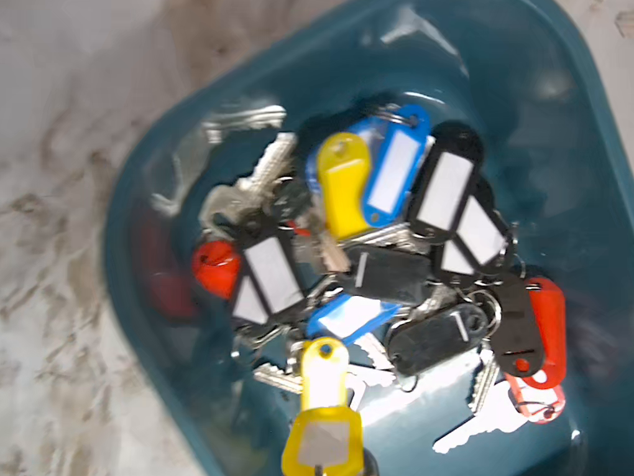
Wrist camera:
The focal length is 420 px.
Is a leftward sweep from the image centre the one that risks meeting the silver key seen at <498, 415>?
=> no
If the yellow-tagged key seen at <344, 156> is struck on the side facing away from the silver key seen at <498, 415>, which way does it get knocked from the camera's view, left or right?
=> right
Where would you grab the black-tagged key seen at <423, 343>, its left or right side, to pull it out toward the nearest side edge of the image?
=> right
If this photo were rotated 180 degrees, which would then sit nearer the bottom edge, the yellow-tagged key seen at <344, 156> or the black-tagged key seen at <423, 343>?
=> the yellow-tagged key
